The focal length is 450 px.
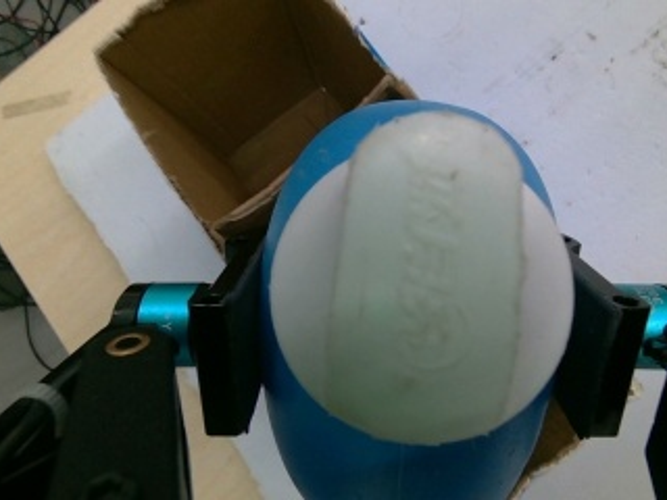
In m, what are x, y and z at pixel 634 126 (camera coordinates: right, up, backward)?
(0.220, 0.091, -0.317)

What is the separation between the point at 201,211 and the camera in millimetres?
185

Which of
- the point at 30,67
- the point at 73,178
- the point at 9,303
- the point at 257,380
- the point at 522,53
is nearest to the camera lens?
the point at 257,380

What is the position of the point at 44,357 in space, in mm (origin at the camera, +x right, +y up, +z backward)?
(-713, -266, -1151)

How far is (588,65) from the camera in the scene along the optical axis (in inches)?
12.81

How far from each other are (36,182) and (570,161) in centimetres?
43.8

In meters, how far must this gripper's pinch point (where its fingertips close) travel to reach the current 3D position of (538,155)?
0.26

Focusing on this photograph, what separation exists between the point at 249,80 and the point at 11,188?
0.854 ft

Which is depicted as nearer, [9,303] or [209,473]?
[209,473]

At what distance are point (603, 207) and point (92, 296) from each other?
0.41 metres

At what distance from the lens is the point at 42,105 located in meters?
0.41

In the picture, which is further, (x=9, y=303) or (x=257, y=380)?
(x=9, y=303)

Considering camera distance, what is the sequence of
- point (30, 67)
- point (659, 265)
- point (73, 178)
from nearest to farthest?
point (659, 265), point (73, 178), point (30, 67)

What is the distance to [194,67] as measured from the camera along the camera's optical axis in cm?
25.7

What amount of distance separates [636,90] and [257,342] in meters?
0.36

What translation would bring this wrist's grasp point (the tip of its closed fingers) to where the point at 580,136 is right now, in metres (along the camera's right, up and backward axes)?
(0.166, 0.091, -0.209)

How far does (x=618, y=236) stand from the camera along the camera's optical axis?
313mm

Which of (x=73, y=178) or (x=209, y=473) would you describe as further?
(x=73, y=178)

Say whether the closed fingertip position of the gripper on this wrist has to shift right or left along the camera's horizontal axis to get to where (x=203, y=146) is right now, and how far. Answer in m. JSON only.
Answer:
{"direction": "left", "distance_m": 0.098}

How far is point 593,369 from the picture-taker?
78 millimetres

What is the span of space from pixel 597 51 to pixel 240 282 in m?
0.36

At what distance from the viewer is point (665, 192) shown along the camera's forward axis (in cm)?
31.0

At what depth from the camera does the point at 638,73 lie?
319 mm

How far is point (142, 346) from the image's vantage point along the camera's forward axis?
7.1 centimetres

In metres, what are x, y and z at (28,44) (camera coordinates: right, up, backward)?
(-0.777, 0.524, -1.188)

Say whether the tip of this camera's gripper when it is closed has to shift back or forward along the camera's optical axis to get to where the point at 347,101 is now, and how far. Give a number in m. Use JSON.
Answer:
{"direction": "forward", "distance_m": 0.197}

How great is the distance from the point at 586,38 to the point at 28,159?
46.9 cm
